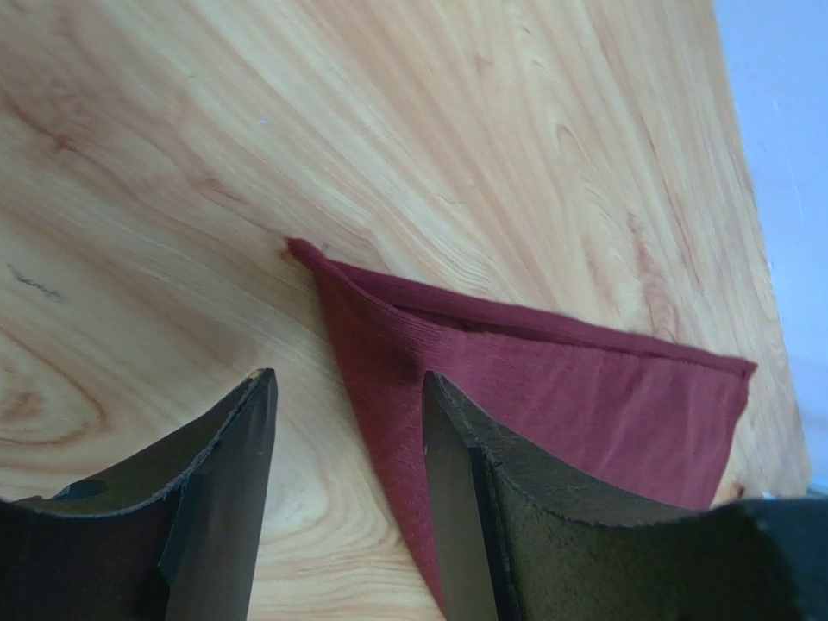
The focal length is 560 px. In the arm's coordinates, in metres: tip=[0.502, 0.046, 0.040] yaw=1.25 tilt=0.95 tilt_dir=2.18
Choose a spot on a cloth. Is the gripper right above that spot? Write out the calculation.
Cloth: at (624, 399)
Where the gripper would land: (293, 367)
Offset right in the picture: about 0.222 m
Offset up in the picture: about -0.054 m
Picture right, in the arm's axes = (cos(yaw), sin(yaw)) = (cos(1.25), sin(1.25)) = (0.315, 0.949)
Picture up, in the arm's axes = (-sin(yaw), cos(yaw)) = (-0.949, 0.315)
Move = offset right * picture right + offset up * picture up = 0.222 * (0.315, 0.949) + (-0.054) * (-0.949, 0.315) = (0.121, 0.194) m
Goal = tip + move = (0.502, 0.046) + (0.121, 0.194) = (0.623, 0.240) m
Distance to move = sqrt(0.121^2 + 0.194^2) = 0.229 m
Lined up (within 0.02 m)? 0.229 >= 0.02, so no
